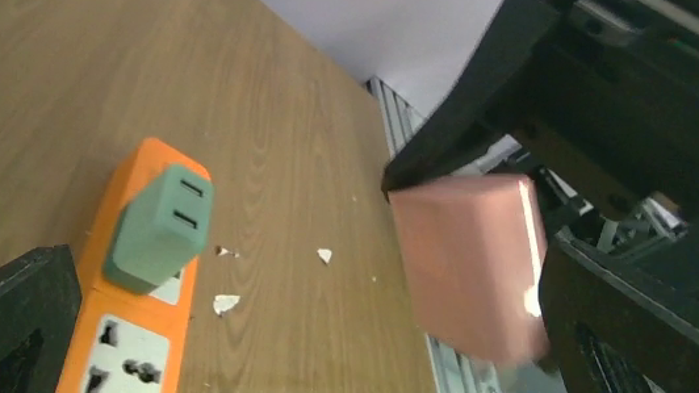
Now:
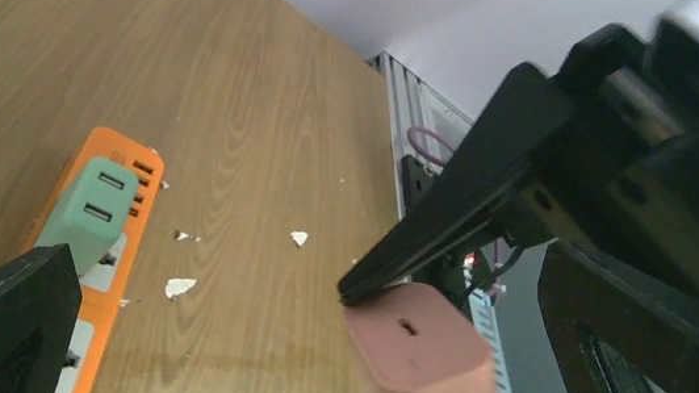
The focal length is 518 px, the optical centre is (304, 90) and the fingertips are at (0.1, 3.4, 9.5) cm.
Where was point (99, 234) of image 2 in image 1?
[193, 242]
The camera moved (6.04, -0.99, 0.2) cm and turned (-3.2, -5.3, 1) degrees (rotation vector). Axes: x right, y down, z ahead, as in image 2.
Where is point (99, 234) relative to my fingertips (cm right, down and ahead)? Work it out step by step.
Match in image 1: (193, 242)
Lens distortion: small
With the camera's turn undone = (193, 242) rotated by (3.2, 5.3, -1) degrees = (246, 210)
Shift in x = 246 − 99 = 147 px
Pixels from centre = 246 − 304 = -58 px
Depth = (focal length × move right − pixels from centre × move ahead) / shift = (518 × 6.04 − (-58) × 0.2) / 147 = (3128.72 − (-11.6)) / 147 = 3140.32 / 147 = 21.4 cm
Right of the camera = (x − centre x) × depth / focal length = (99 − 304) × 21.4 / 518 = -8.5 cm
Down from the camera = (y − centre y) × depth / focal length = (234 − 90) × 21.4 / 518 = 5.9 cm
Offset = (right, down, depth) − fingertips = (-8.5, 5.9, 21.4) − (0.1, 3.4, 9.5) = (-8.6, 2.5, 11.9) cm
If I closed now, would that point be between the fingertips? no
